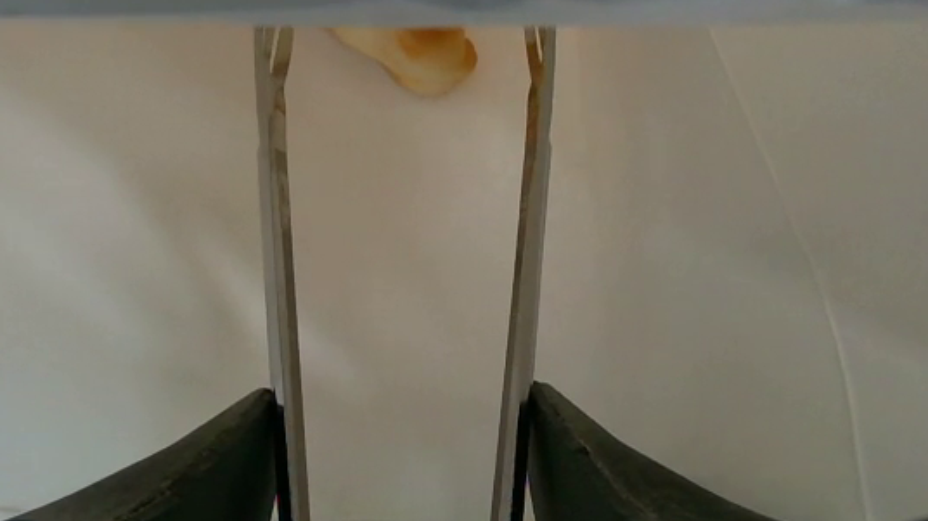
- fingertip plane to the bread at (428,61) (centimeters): 14
